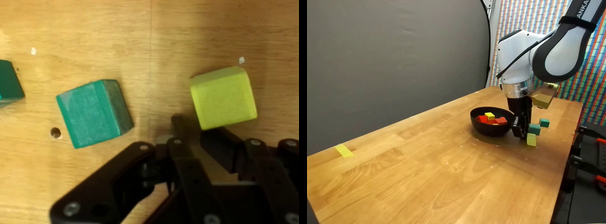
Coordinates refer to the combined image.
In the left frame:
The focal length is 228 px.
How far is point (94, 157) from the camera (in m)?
0.189
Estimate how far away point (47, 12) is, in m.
0.179
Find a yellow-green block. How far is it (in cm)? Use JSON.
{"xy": [224, 99], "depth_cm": 13.5}
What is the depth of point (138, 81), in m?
0.174
